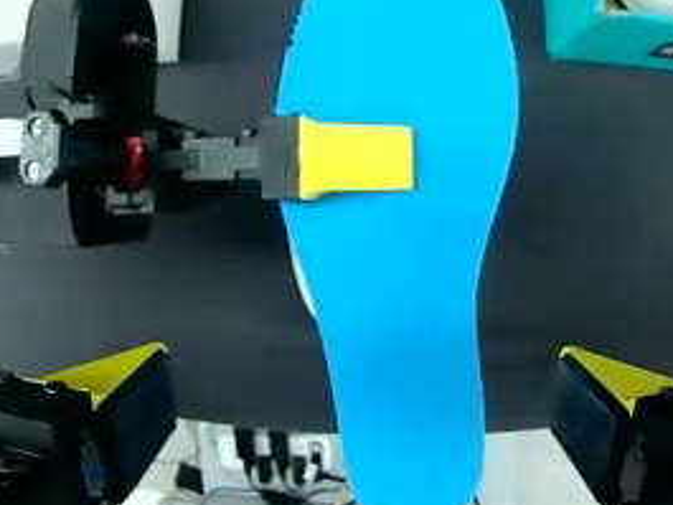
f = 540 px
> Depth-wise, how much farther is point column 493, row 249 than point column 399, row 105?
0.36 m
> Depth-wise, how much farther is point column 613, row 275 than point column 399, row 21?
0.35 m
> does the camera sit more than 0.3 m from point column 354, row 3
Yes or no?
no
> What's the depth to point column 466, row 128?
0.18 m
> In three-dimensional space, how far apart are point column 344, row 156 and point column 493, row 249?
0.40 m
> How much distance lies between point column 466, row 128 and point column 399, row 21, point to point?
0.05 m
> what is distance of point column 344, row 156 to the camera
0.17 m
